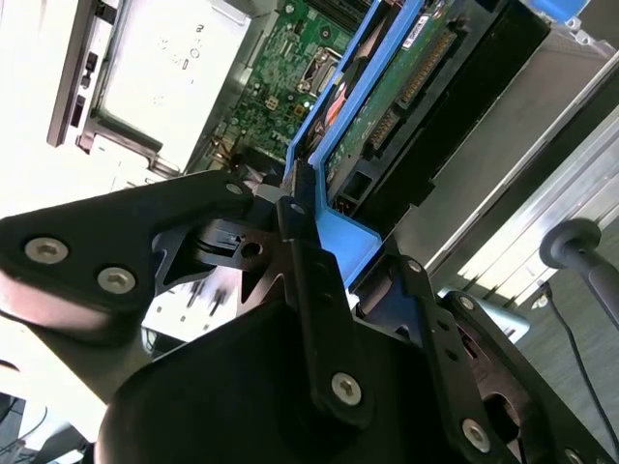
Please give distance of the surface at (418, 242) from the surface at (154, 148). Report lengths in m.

0.272 m

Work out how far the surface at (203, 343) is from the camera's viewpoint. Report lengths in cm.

6.7 cm

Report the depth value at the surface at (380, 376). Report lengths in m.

0.079 m

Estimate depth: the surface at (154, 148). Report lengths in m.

0.307 m

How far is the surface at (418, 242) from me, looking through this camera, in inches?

16.0 in

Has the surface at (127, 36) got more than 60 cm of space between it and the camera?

no

